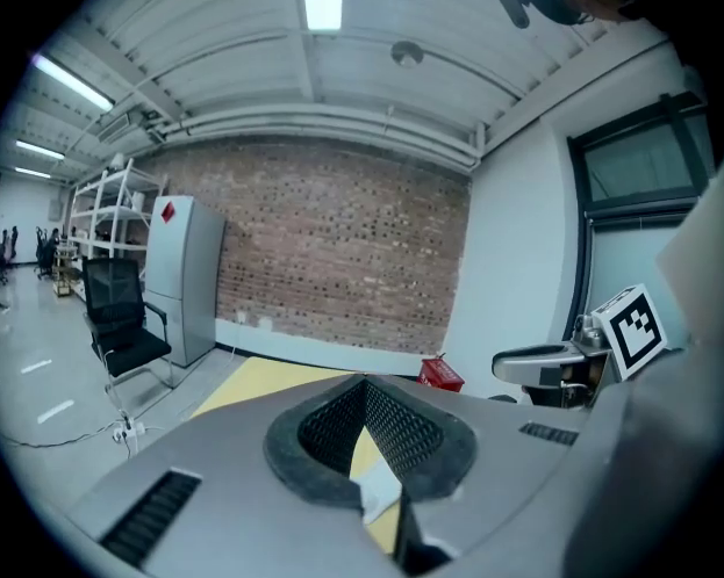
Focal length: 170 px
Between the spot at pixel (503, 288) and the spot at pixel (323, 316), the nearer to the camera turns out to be the spot at pixel (503, 288).
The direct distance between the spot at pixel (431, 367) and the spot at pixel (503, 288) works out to 0.86 meters.
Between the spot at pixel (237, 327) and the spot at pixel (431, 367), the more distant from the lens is the spot at pixel (237, 327).
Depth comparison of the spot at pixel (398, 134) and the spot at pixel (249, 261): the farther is the spot at pixel (249, 261).
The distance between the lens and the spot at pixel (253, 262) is 1.59 meters.
